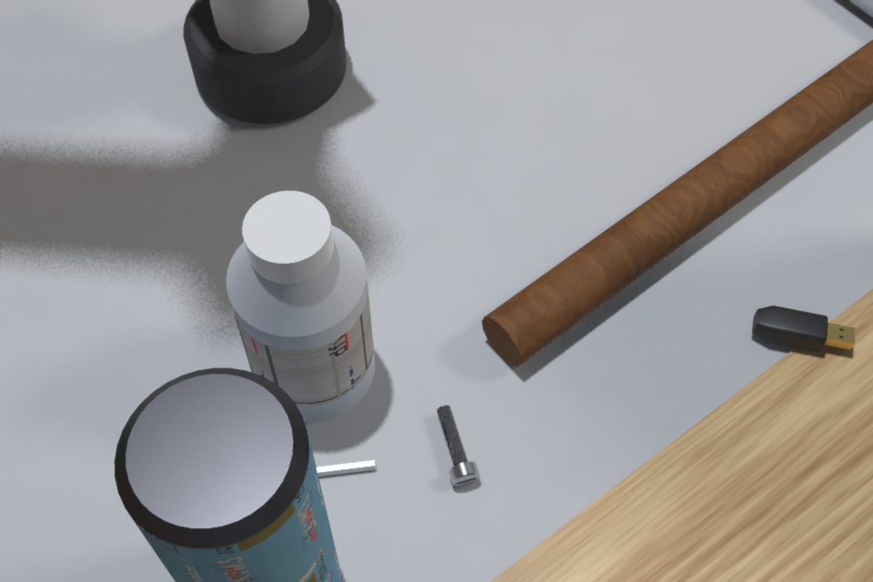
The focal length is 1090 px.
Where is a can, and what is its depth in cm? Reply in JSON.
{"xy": [225, 481], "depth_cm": 29.0}
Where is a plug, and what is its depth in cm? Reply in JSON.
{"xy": [800, 329], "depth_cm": 45.3}
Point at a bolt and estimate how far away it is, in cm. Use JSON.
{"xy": [461, 465], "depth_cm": 42.4}
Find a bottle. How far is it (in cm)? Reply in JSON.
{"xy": [303, 305], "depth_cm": 37.9}
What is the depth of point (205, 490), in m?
0.289
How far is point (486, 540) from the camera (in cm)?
42.0
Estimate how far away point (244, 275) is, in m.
0.383
